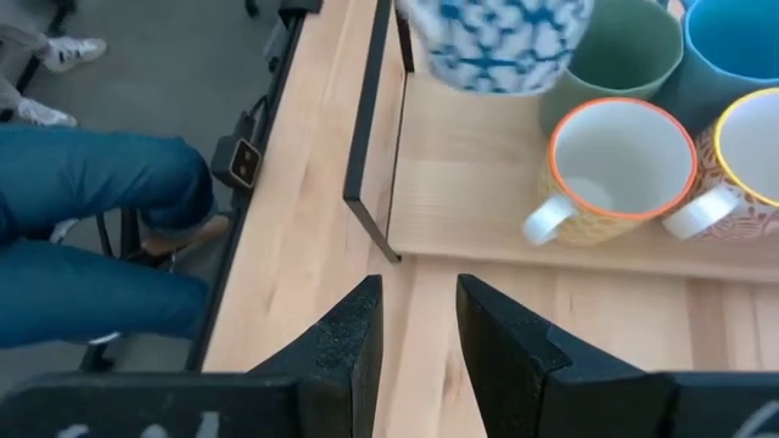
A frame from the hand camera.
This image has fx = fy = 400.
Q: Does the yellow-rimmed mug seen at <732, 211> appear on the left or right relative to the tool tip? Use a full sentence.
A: Compared with the jaws, the yellow-rimmed mug seen at <732, 211> is off to the right.
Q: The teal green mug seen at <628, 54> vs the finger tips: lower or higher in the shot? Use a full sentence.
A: The teal green mug seen at <628, 54> is higher in the shot.
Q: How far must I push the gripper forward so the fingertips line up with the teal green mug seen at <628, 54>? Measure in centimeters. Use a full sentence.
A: The approach depth from the fingertips to the teal green mug seen at <628, 54> is about 24.8 cm.
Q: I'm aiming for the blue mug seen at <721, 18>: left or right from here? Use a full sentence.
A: Relative to the end effector, the blue mug seen at <721, 18> falls on the right.
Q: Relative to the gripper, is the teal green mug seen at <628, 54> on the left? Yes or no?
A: no
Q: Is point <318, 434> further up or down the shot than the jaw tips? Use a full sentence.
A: Point <318, 434> is further down in the shot.
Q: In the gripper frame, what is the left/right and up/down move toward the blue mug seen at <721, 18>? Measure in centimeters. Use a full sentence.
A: In the end effector's frame, pointing the fingers straight at the blue mug seen at <721, 18> calls for a shift of 24.8 cm right and 9.7 cm up.
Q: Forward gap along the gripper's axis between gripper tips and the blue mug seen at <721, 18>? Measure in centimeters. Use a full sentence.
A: The gripper's remaining advance to be level with the blue mug seen at <721, 18> is 24.4 cm.
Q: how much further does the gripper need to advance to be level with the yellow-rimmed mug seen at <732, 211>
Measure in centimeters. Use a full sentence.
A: Counting only the direction the gripper points, the yellow-rimmed mug seen at <732, 211> is ahead of the jaw tips by 13.7 cm.
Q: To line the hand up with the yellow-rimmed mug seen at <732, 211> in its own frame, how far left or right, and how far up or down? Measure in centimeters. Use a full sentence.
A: The alignment correction needed for the yellow-rimmed mug seen at <732, 211> in the gripper frame is 20.7 cm right and 2.4 cm down.
